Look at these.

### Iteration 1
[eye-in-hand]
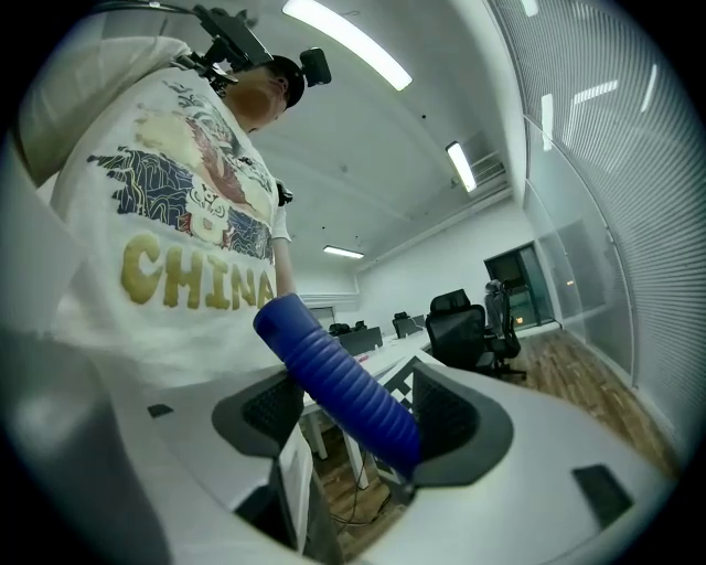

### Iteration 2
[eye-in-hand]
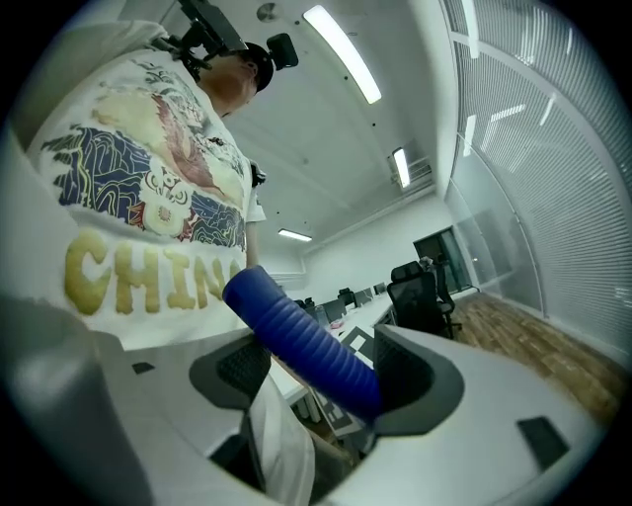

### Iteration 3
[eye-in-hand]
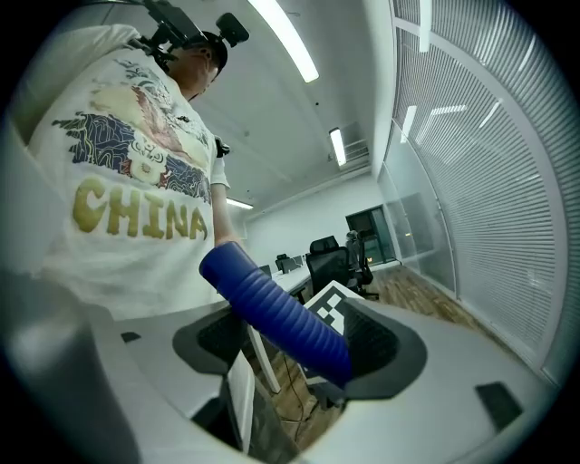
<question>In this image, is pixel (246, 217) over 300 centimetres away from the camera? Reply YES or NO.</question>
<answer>YES</answer>
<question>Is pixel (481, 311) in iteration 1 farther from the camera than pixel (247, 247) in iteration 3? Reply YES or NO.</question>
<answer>NO</answer>
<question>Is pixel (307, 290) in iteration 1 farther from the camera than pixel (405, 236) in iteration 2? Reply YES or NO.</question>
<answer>YES</answer>
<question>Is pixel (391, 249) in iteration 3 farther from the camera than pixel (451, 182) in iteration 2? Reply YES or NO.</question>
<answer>YES</answer>
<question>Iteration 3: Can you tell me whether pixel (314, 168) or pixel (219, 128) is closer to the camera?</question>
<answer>pixel (219, 128)</answer>
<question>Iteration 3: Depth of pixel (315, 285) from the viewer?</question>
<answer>approximately 169 centimetres</answer>
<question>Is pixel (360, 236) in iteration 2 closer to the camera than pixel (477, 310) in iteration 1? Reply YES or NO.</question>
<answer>NO</answer>
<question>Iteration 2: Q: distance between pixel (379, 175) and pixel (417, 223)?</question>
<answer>approximately 186 centimetres</answer>
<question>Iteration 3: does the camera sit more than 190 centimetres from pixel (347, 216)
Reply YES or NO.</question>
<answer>YES</answer>
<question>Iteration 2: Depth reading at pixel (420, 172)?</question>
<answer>approximately 342 centimetres</answer>
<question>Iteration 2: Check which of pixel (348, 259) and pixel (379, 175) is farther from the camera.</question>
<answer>pixel (348, 259)</answer>
